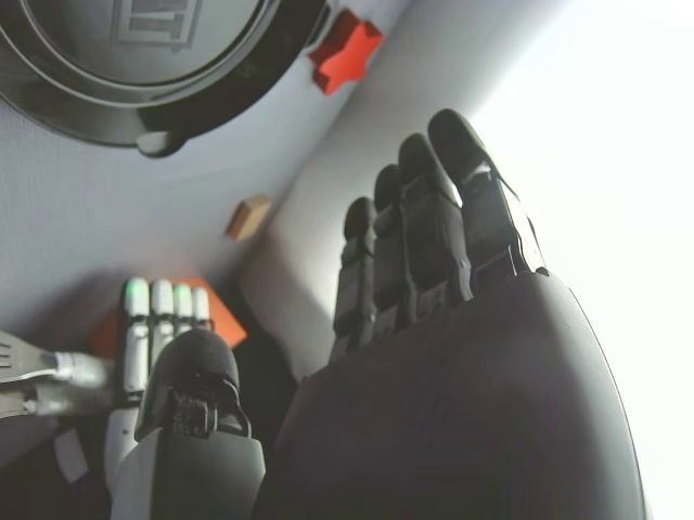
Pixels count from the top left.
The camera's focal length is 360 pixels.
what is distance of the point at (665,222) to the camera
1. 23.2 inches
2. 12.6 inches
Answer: 2
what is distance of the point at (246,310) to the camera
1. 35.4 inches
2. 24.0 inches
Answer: 2
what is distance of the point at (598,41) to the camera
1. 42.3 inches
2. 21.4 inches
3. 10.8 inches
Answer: 3
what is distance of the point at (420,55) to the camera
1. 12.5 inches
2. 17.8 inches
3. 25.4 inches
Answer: 1
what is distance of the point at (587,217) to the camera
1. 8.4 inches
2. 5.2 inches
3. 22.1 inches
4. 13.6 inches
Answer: 4
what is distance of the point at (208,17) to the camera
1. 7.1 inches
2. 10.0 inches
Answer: 1
